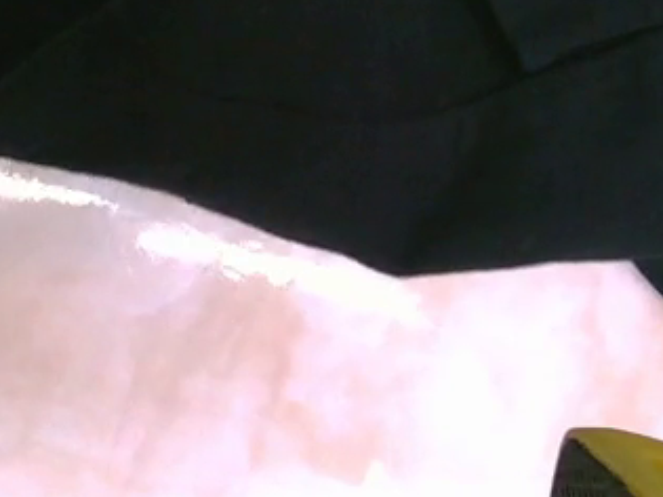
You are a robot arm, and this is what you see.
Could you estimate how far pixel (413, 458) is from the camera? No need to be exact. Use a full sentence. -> The range from the camera to pixel (413, 458) is 8 in.
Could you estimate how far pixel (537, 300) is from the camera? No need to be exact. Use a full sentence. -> The range from the camera to pixel (537, 300) is 8 in.
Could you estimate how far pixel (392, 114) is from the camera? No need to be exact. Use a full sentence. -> The range from the camera to pixel (392, 114) is 7 in.
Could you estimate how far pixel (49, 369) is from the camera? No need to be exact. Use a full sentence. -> The range from the camera to pixel (49, 369) is 6 in.
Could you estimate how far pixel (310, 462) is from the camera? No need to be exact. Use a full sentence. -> The range from the camera to pixel (310, 462) is 7 in.
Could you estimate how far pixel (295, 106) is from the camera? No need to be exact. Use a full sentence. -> The range from the camera to pixel (295, 106) is 6 in.
